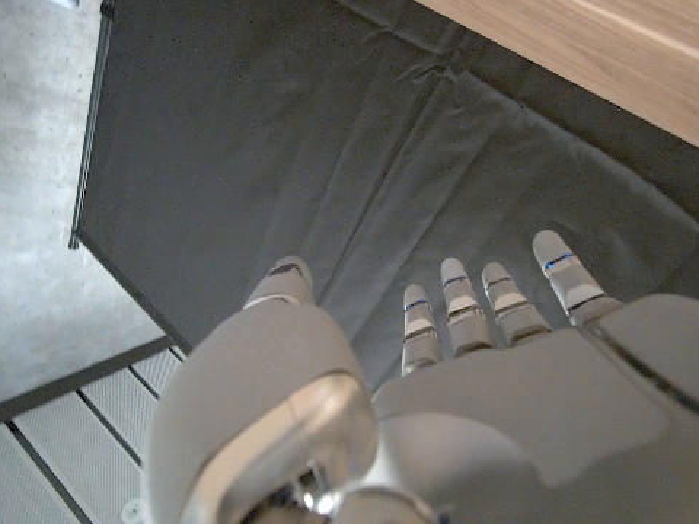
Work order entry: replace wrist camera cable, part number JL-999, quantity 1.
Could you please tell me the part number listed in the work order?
JL-999

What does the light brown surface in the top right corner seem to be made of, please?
Wood, or a wood-look material

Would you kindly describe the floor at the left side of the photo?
A grey, concrete-like floor

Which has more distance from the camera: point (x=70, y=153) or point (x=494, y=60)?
Point (x=70, y=153).

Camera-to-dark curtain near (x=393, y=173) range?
~536 mm.

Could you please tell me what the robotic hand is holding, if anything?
The robotic hand doesn't appear to be holding anything.

